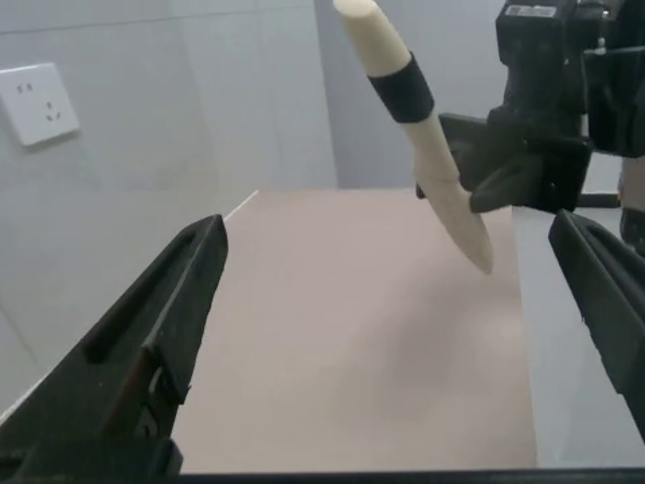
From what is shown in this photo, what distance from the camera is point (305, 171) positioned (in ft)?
4.832

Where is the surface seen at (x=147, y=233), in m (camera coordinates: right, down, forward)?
(-0.292, -0.014, 0.758)

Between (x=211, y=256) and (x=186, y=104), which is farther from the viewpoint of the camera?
(x=186, y=104)

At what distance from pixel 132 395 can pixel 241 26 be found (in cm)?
108.6

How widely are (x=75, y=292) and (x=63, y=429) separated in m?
0.639

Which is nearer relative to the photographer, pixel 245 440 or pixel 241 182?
pixel 245 440

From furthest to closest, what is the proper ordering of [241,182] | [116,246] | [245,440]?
[241,182] → [116,246] → [245,440]

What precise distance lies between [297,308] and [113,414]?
61.4cm

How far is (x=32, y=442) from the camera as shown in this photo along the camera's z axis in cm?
6.8

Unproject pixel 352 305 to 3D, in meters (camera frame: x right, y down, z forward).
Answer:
(0.047, 0.098, 0.666)

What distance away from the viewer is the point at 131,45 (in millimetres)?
701

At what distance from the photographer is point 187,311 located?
0.101m

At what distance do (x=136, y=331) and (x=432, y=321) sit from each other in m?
0.562

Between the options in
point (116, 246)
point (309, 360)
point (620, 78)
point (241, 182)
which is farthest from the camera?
point (241, 182)

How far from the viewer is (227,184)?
998 millimetres

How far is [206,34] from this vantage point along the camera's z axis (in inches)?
34.88

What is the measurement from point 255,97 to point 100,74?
495mm

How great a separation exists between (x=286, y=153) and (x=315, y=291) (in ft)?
2.289

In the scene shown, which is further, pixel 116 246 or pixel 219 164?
pixel 219 164

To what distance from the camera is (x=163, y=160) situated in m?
0.785

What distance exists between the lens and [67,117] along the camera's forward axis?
0.605m

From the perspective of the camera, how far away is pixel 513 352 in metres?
0.529

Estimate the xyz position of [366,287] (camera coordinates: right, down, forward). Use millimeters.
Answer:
(71, 73, 705)
